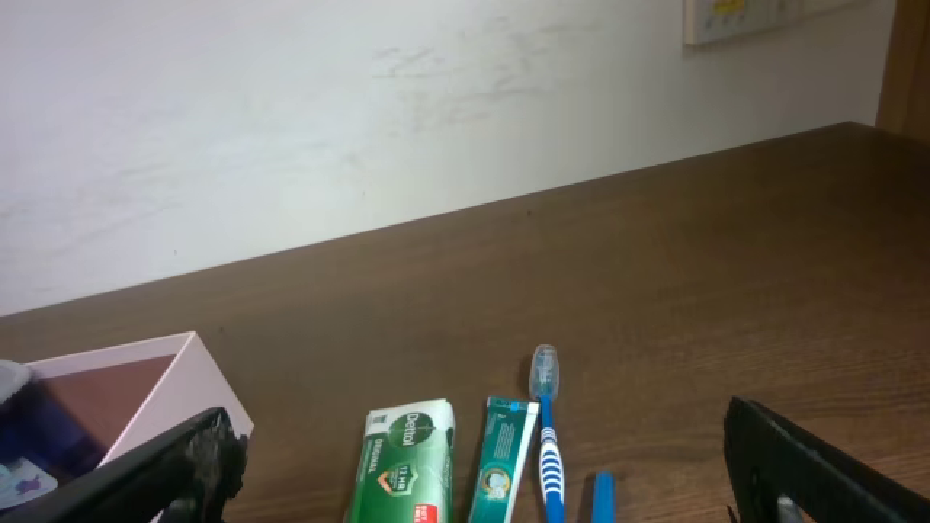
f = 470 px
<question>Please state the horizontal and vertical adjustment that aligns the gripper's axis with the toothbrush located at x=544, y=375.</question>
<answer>The sideways and vertical offset from the gripper's axis to the toothbrush located at x=544, y=375 is 5.4 centimetres to the right and 12.7 centimetres down.</answer>
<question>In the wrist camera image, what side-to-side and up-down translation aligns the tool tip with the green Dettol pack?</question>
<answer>Just 3.1 centimetres to the left and 13.7 centimetres down.</answer>
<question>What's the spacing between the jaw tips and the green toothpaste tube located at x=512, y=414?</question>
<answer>The green toothpaste tube located at x=512, y=414 is 21.7 centimetres away.</answer>
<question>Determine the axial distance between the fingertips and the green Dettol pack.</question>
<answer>About 11.4 centimetres, forward only.</answer>
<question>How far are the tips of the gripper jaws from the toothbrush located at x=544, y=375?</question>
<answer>I'd put it at 22.5 centimetres.</answer>
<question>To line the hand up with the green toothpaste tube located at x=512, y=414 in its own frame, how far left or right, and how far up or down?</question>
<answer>To center the green toothpaste tube located at x=512, y=414 on the tool axis, the gripper moves 3.2 centimetres to the right and 14.3 centimetres down.</answer>
